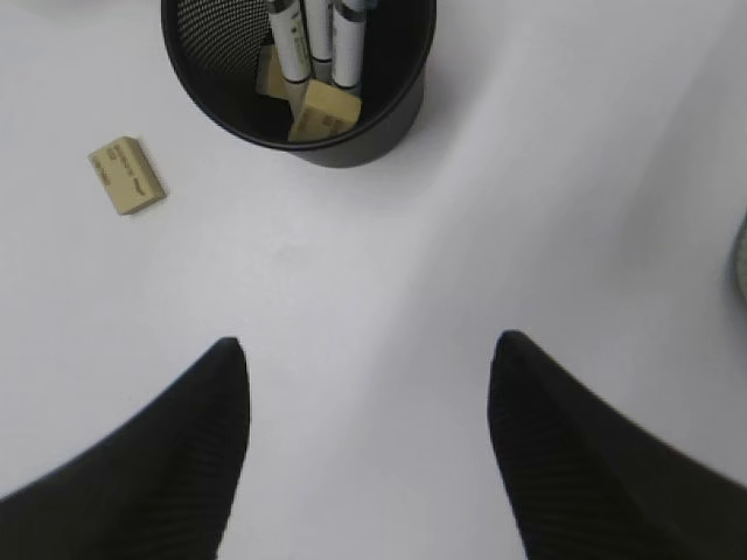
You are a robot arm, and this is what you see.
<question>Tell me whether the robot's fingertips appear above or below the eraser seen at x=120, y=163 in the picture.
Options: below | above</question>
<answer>below</answer>
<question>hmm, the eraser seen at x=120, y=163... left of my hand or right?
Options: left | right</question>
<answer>left</answer>
